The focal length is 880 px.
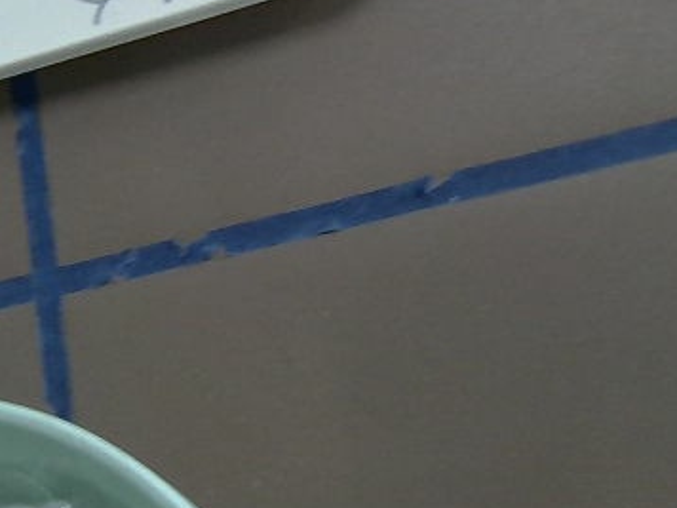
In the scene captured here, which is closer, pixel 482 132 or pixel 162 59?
pixel 482 132

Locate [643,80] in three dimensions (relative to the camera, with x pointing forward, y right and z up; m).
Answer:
(0.278, 0.091, 0.052)

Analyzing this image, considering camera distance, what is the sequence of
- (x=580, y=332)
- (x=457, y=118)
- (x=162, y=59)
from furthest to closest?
(x=162, y=59), (x=457, y=118), (x=580, y=332)

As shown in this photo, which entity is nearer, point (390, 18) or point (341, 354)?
point (341, 354)

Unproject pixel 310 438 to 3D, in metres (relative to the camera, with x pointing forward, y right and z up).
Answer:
(0.270, -0.008, -0.057)

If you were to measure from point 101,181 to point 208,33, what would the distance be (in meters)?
0.06

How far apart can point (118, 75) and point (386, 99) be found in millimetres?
95

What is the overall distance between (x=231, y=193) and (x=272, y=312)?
0.04 metres

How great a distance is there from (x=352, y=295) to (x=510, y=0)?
10.6cm

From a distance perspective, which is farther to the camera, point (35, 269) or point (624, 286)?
point (35, 269)

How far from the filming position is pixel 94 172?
30.2 centimetres

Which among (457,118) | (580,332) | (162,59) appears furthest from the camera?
(162,59)

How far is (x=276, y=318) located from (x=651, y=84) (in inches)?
5.24

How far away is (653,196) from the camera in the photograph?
10.63 inches

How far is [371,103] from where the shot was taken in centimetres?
29.0

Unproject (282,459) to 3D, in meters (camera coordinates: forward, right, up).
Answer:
(0.270, -0.017, -0.064)

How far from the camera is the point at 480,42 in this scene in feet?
0.95

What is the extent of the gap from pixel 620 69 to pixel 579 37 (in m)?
0.02

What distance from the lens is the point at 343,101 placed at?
292 millimetres

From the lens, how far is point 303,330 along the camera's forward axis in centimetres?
27.8

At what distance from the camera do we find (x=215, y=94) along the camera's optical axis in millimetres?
300

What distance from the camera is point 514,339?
0.27 metres

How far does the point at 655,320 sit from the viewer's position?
262 millimetres
